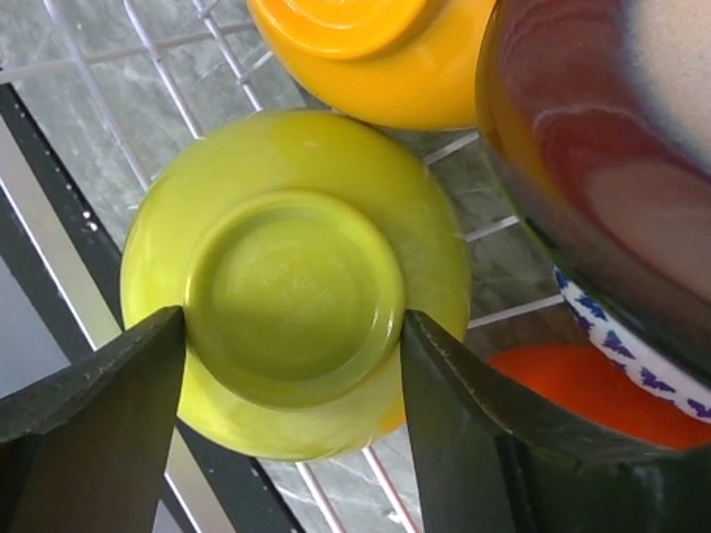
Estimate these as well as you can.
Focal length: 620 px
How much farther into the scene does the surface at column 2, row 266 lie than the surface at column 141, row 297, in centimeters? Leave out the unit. 28.7
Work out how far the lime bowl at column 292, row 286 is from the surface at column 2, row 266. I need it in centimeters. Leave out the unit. 38.9
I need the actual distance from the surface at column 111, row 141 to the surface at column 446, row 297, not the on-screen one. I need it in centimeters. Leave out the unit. 23.8
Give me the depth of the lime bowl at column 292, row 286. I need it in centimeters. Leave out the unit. 14.0
